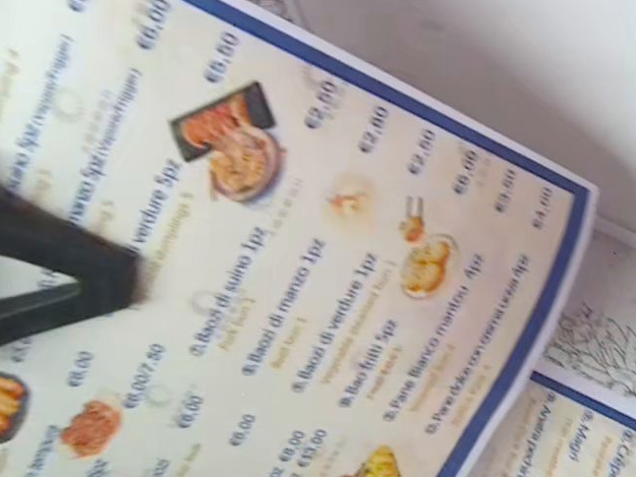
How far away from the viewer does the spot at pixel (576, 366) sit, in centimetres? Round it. approximately 28 centimetres
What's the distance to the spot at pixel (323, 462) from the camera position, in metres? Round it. approximately 0.24 metres
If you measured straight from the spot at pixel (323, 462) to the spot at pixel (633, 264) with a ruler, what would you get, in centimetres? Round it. approximately 16 centimetres
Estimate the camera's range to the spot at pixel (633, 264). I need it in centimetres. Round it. approximately 28 centimetres
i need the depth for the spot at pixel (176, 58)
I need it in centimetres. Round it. approximately 18 centimetres
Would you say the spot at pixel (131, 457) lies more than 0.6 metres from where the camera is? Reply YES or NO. NO
